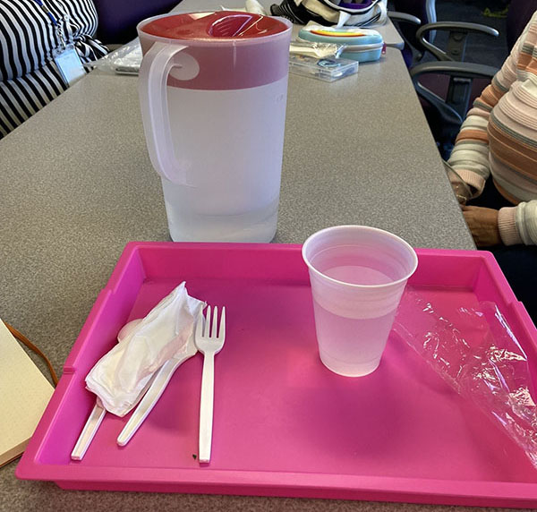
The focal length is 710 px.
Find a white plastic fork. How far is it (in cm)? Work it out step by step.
Location: (208, 374)
Edge pixels: (203, 462), (208, 306)
Apparent size = √((208 − 203)² + (462 − 306)²) = 156 px
Actual size ≈ 13.9 cm
Distance = focal length × actual size ÷ apparent size = 710 × 13.9 ÷ 156 = 63.3 cm
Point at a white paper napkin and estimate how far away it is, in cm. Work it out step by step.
Location: (143, 352)
Edge pixels: (100, 400), (191, 298)
Apparent size = √((191 − 100)² + (400 − 298)²) = 137 px
Actual size ≈ 11.9 cm
Distance = focal length × actual size ÷ apparent size = 710 × 11.9 ÷ 137 = 61.7 cm
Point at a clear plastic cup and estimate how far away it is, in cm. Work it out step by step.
Location: (356, 294)
Edge pixels: (349, 376), (362, 226)
Apparent size = √((362 − 349)² + (376 − 226)²) = 151 px
Actual size ≈ 13.1 cm
Distance = focal length × actual size ÷ apparent size = 710 × 13.1 ÷ 151 = 61.6 cm
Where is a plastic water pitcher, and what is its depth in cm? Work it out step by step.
Location: (217, 120)
Edge pixels: (209, 12), (224, 240)
Apparent size = √((224 − 209)² + (240 − 12)²) = 228 px
Actual size ≈ 21.1 cm
Distance = focal length × actual size ÷ apparent size = 710 × 21.1 ÷ 228 = 65.7 cm
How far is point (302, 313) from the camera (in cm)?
70.6
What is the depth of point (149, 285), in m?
0.74
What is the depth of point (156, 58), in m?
0.60
